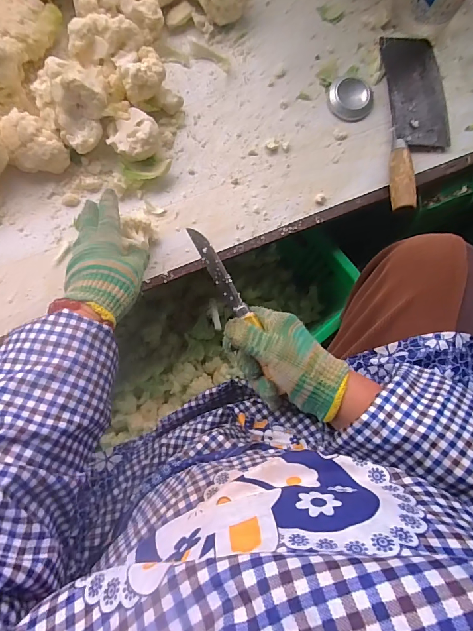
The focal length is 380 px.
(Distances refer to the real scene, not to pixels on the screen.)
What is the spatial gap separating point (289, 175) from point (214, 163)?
10.4cm

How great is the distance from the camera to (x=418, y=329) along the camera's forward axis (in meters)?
0.379

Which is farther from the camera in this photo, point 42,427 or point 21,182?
point 21,182

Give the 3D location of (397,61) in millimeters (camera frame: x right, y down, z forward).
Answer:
(234, -368, 545)

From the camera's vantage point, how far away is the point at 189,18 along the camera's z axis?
53.1 centimetres

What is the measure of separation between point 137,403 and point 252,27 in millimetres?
629

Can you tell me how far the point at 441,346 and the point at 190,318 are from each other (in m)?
0.473

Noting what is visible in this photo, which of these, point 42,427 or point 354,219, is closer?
point 42,427

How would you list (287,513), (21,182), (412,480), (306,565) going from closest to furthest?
(306,565) → (287,513) → (412,480) → (21,182)

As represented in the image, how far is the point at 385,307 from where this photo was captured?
407mm

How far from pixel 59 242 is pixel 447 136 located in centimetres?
55.1

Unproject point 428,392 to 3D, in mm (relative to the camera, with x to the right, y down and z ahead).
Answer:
(158, 64, 310)

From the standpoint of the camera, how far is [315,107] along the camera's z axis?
1.753ft

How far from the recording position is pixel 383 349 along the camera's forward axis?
39.3 centimetres

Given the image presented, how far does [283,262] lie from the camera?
764 mm

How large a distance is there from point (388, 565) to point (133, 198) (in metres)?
0.489

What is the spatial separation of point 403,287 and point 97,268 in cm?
31.6

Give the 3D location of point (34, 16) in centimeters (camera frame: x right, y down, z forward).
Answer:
(-26.1, -38.7, 48.7)

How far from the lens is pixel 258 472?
9.63 inches

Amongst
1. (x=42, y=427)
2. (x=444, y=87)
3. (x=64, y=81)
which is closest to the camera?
(x=42, y=427)

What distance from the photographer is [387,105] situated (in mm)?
533

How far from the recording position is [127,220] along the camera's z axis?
45.5cm

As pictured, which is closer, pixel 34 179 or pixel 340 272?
pixel 34 179
